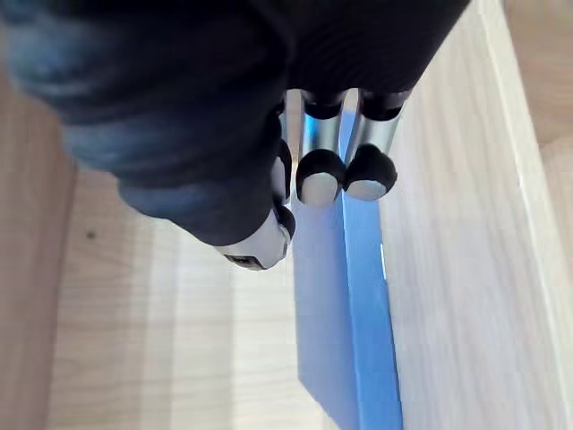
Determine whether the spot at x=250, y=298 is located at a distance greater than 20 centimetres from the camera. Yes
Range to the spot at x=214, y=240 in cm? Roughly 9.3 centimetres
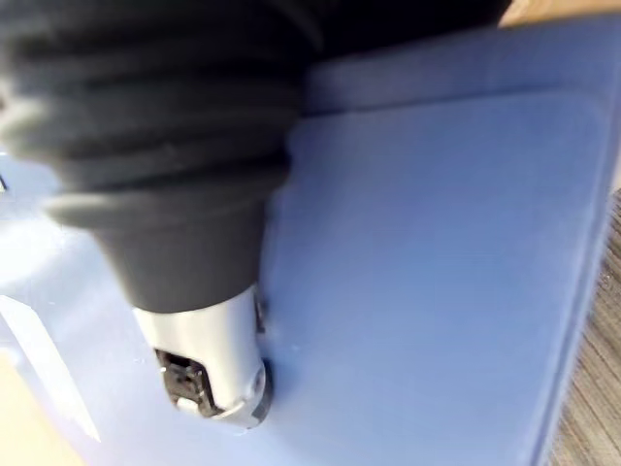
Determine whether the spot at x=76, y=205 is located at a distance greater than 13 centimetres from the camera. No
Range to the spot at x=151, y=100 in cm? Roughly 8.4 centimetres
